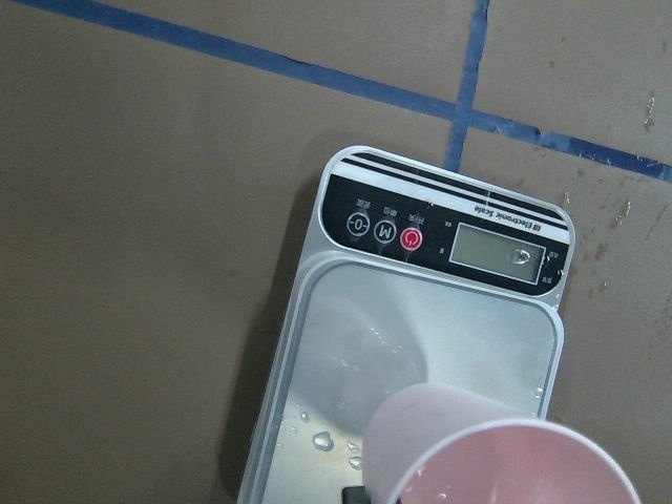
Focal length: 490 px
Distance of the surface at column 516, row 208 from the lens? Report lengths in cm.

26.4 cm

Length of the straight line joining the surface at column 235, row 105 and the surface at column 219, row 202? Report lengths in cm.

4.9 cm

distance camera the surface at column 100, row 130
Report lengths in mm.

233 mm

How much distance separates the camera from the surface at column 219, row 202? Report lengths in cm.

24.8 cm

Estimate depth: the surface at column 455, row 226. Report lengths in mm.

257 mm

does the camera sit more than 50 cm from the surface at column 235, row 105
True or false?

false

